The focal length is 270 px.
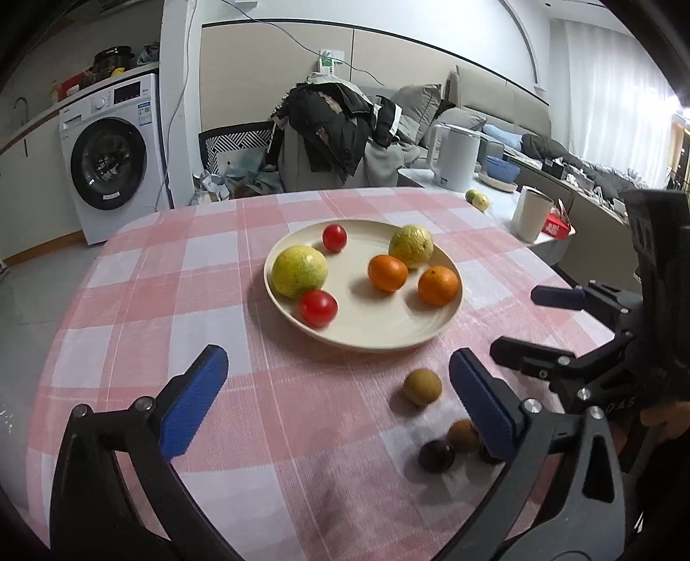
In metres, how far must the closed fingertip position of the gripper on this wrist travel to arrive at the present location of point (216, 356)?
0.060

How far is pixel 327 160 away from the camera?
1.041 meters

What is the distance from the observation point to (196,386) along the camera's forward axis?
80mm

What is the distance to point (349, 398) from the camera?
6.94 inches

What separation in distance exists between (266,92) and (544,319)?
1867mm

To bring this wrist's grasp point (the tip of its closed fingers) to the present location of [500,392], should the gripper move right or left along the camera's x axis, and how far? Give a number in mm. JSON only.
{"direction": "right", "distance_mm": 57}

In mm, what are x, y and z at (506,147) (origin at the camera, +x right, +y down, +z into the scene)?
(1216, -883, 1486)

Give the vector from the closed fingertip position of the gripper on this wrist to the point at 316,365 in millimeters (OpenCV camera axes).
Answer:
(-17, 39, 67)

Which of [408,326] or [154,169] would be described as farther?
[154,169]

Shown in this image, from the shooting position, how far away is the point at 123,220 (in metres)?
1.035

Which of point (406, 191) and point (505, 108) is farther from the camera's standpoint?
point (505, 108)

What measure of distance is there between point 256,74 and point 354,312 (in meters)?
1.798

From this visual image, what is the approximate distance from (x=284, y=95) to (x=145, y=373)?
1.840m

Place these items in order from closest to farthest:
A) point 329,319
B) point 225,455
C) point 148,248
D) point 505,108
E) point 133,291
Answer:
point 225,455
point 329,319
point 133,291
point 148,248
point 505,108

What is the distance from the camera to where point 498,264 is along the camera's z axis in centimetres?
32.9

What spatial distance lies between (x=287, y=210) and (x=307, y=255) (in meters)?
0.204

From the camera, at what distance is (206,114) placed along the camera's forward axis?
1381mm

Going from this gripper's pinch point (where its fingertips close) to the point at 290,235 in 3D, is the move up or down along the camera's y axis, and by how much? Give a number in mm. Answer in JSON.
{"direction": "up", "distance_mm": 74}

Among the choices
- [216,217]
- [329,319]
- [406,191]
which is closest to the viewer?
[329,319]

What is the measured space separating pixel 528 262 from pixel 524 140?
6.796ft

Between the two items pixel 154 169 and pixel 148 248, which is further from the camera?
pixel 154 169

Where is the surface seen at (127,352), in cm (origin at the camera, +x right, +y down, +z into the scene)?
(-19.3, 7.6, 17.7)

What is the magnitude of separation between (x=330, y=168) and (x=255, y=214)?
2.558 ft

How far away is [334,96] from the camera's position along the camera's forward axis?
0.988 m

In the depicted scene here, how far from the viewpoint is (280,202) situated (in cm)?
43.3

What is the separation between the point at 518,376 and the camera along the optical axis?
7.30 inches

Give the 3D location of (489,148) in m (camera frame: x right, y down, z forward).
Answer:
(0.955, -0.772, 1.358)
